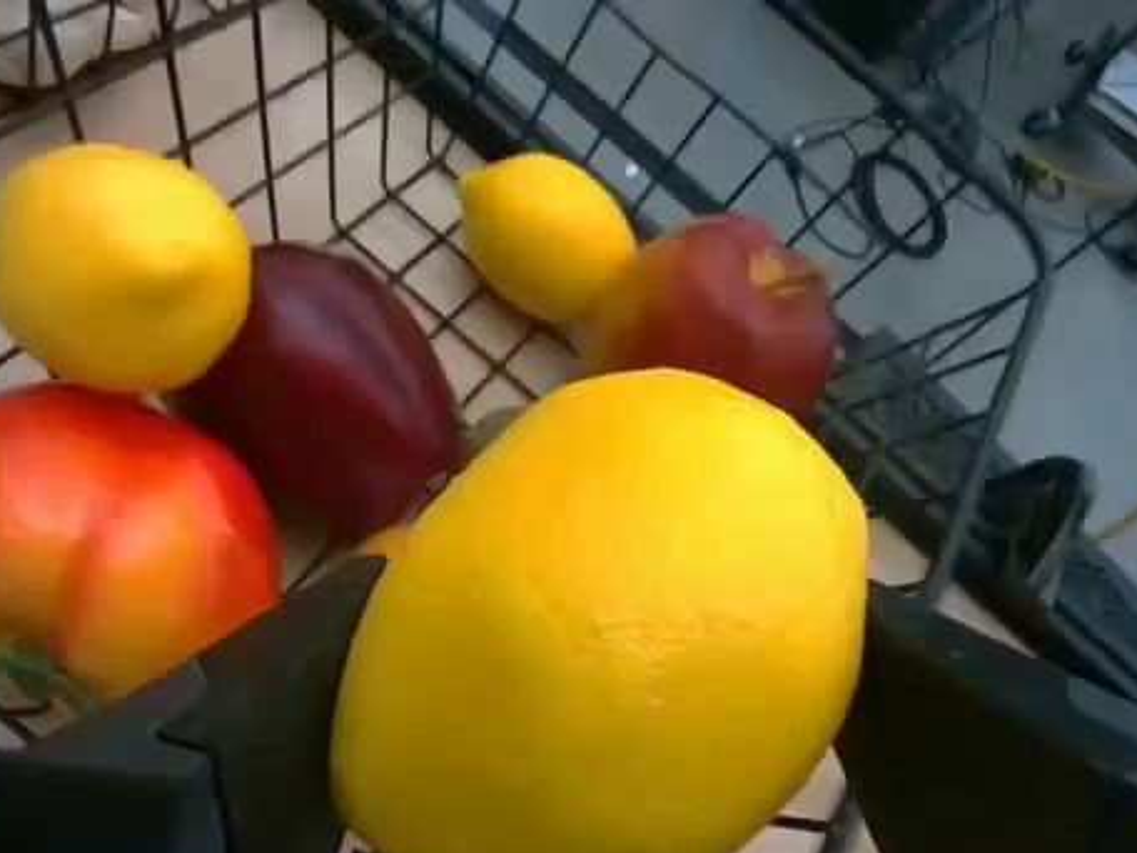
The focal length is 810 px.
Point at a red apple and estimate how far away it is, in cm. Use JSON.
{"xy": [716, 303], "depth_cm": 23.8}
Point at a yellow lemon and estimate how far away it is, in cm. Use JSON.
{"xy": [552, 245], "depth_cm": 27.5}
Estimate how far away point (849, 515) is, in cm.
8.3
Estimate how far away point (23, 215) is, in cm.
14.3
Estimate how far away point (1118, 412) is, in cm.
187.9
